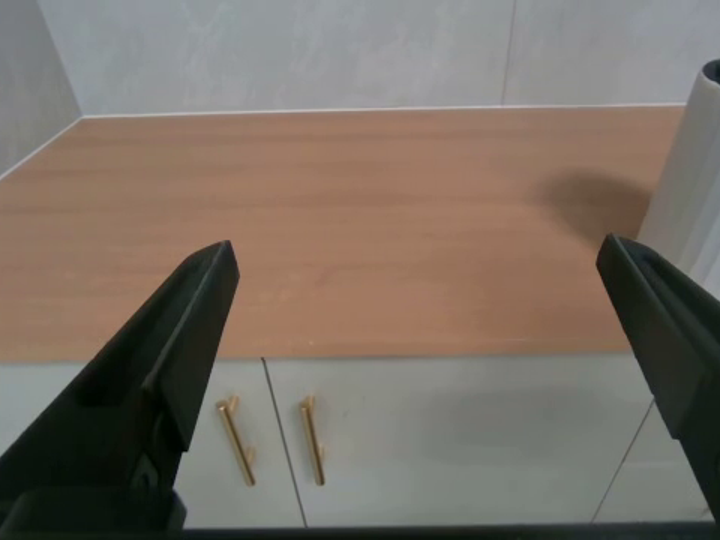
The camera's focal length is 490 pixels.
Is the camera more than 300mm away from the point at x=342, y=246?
yep
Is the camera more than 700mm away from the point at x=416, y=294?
nope
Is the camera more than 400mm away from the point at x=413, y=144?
yep
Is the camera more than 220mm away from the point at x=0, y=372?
yep
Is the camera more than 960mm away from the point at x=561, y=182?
nope
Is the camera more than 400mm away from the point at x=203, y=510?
yep
